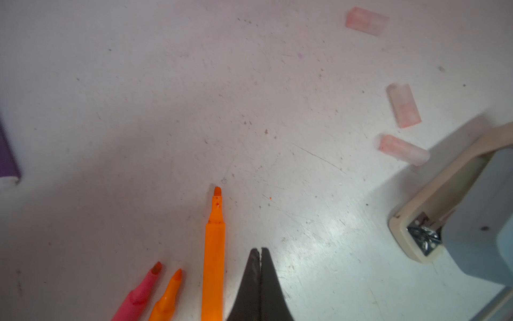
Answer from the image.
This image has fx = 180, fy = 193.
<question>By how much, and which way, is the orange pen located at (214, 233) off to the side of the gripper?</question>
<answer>Roughly 31mm to the left.</answer>
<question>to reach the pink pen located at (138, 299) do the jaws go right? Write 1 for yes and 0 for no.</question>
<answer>0</answer>
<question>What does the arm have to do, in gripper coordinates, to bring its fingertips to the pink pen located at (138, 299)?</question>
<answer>Go 85mm to the left, 54mm down and 12mm forward.</answer>
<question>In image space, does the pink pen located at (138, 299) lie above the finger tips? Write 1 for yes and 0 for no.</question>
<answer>0.</answer>
